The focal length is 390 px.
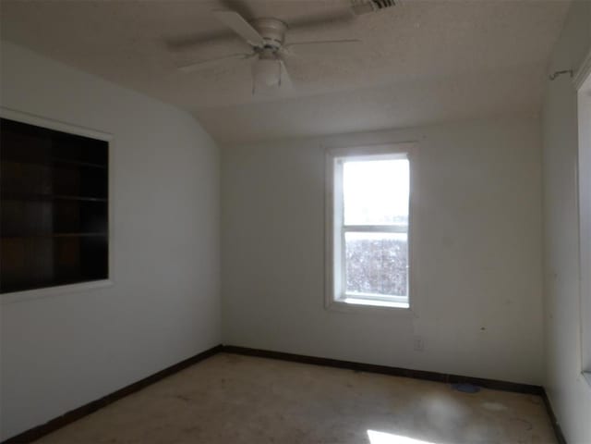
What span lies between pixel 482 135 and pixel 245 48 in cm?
213

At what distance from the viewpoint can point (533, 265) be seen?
3.22 metres

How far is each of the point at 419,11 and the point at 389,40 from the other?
1.09 feet

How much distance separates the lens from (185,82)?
3113mm

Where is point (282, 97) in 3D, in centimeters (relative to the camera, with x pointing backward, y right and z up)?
(-349, -12, 110)

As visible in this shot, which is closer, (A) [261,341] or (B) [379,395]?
(B) [379,395]

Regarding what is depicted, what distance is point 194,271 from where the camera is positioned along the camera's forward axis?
4.02 meters

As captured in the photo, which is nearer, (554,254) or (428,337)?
(554,254)

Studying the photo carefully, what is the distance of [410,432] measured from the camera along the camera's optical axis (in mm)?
2645

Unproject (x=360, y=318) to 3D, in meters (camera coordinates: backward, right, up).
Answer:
(-3.78, 0.62, -0.92)

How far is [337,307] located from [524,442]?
180cm

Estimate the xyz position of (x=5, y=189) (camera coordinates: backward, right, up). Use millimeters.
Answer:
(-2582, -1900, 214)

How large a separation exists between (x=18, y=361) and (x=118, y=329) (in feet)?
2.49

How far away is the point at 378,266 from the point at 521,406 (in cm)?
158

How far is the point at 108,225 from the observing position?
3.10 m

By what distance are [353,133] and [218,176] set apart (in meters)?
1.56

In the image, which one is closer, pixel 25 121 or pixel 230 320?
pixel 25 121

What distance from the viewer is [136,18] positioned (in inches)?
84.1

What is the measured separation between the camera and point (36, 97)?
2596 mm

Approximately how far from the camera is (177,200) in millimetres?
3799

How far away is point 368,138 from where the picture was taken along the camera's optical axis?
3.78 meters

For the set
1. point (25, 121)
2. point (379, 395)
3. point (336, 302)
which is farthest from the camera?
point (336, 302)

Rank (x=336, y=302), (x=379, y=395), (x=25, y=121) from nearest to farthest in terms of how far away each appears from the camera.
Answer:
(x=25, y=121)
(x=379, y=395)
(x=336, y=302)
